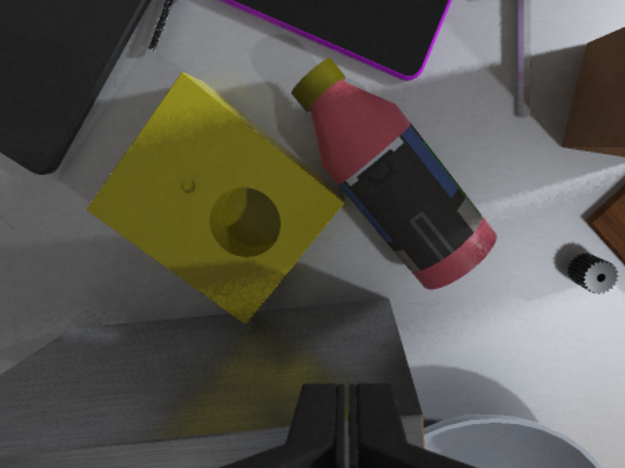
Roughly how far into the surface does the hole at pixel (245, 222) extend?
0.031 meters
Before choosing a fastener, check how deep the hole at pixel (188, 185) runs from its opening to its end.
0.003 meters
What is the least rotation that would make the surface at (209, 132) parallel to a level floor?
0 degrees
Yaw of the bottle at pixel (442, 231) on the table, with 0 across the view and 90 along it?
49 degrees
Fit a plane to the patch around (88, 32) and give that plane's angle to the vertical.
90 degrees
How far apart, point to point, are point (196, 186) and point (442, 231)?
0.143 meters
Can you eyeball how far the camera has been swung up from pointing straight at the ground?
12 degrees
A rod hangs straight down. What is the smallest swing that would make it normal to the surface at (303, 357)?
90 degrees
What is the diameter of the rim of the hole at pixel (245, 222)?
0.042 meters
